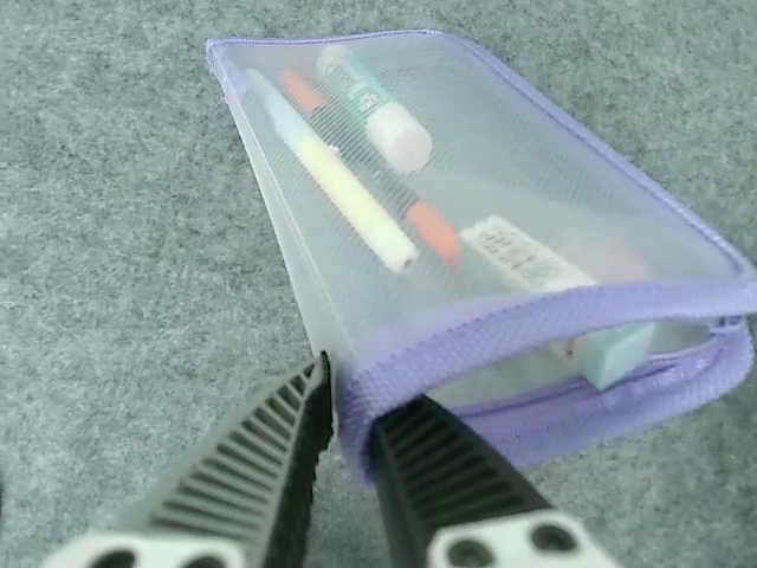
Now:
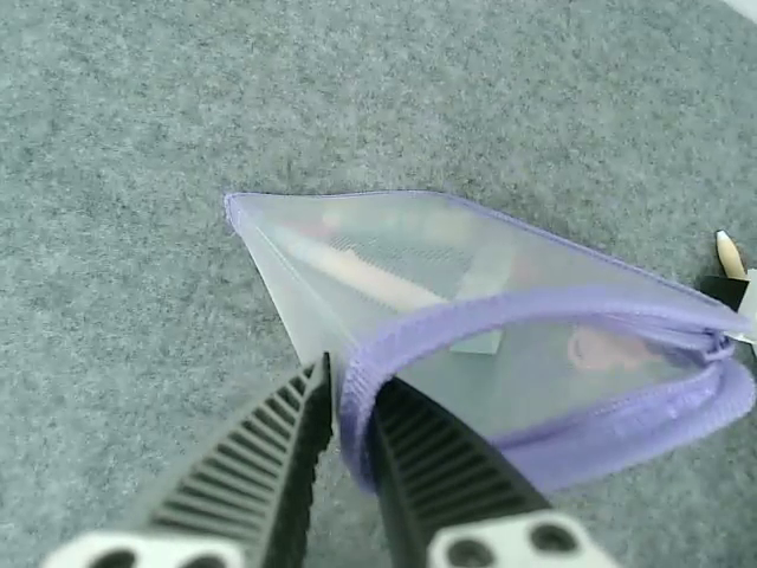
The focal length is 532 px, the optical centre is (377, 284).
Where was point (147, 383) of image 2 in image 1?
[123, 349]
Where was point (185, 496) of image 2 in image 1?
on the gripper
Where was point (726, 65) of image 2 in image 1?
out of view
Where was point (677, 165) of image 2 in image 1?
[721, 52]
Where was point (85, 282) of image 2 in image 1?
[41, 244]
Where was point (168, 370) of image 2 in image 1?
[144, 334]
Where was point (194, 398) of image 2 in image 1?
[175, 361]
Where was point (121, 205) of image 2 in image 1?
[67, 153]
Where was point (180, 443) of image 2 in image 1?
[166, 409]
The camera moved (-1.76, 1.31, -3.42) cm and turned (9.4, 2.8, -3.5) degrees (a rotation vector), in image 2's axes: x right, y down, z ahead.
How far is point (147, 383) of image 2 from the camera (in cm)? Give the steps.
Match in image 1: (123, 349)
Lens distortion: small
Without the rotation = (123, 349) rotated by (-9.4, -2.8, 3.5) degrees = (75, 425)
Shift in x = 75 − 147 = -72 px
Pixels from centre = 75 − 377 = -302 px
Depth = (focal length × move right − pixels from centre × move ahead) ÷ shift = (532 × (-1.76) − (-302) × (-3.42)) ÷ (-72) = (-936.32 − 1032.84) ÷ (-72) = -1969.16 ÷ (-72) = 27.3 cm
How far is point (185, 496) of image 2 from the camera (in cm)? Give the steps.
Match in image 1: it moves with the camera, so can't triangulate
Depth ≈ 8.4 cm
